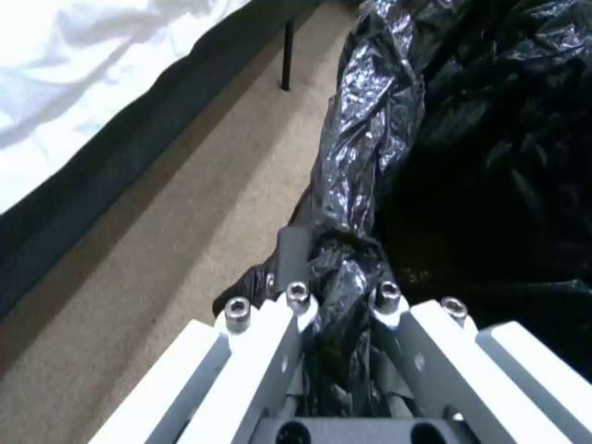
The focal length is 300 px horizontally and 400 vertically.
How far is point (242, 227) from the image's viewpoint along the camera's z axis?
0.635 metres

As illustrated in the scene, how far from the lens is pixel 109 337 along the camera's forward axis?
47.8 centimetres

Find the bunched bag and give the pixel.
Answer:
(345, 259)

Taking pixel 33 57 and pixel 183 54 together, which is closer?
pixel 33 57

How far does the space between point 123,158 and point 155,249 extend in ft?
0.835

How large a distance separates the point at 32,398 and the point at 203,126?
1.793 ft

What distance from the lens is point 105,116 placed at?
0.276 m

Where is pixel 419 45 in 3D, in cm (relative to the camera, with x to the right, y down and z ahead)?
(6.5, -6.9, 15.9)

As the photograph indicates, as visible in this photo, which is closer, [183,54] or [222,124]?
[183,54]

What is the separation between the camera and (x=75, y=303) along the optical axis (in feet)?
1.634

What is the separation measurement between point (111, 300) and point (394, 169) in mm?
530

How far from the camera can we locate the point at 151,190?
2.138 feet

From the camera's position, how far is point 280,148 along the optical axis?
795 millimetres

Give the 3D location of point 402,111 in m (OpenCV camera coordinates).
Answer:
(0.050, -0.038, 0.140)

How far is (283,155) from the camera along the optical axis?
0.783 m

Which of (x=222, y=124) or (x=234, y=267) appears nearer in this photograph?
(x=234, y=267)

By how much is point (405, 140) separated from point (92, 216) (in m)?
0.337

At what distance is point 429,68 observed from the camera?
167mm
